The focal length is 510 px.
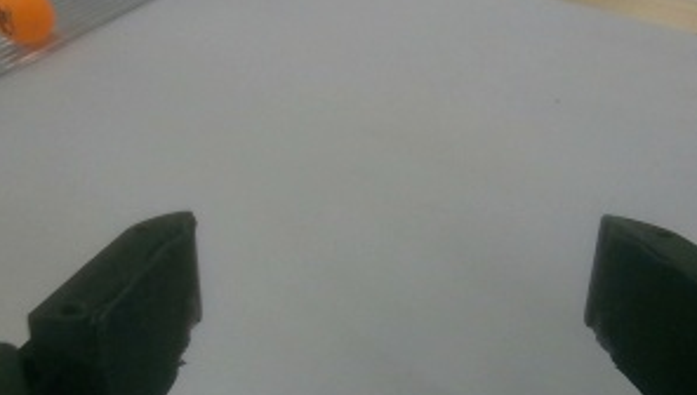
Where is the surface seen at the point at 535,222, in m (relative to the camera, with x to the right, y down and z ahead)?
(0.086, 0.011, 0.234)

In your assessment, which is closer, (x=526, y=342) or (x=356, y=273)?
(x=526, y=342)

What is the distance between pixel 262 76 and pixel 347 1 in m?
0.108

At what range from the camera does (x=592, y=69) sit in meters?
0.312

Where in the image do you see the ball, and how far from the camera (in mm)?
(22, 12), 339 mm

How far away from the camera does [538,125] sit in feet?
0.917

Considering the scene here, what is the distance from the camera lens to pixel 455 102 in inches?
11.72

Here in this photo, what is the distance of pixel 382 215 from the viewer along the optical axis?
0.797 ft

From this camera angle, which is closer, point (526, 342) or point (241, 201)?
point (526, 342)

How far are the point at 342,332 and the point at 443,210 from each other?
0.078 meters

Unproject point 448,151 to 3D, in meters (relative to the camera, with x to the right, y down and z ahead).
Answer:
(0.053, -0.024, 0.270)

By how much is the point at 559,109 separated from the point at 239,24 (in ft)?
0.754

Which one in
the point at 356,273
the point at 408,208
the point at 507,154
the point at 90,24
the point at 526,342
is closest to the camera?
the point at 526,342

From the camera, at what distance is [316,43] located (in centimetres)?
35.0

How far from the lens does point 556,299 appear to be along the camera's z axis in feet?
0.678

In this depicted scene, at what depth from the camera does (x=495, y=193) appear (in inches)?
9.75

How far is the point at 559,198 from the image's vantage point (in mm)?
244

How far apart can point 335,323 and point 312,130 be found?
0.122 metres
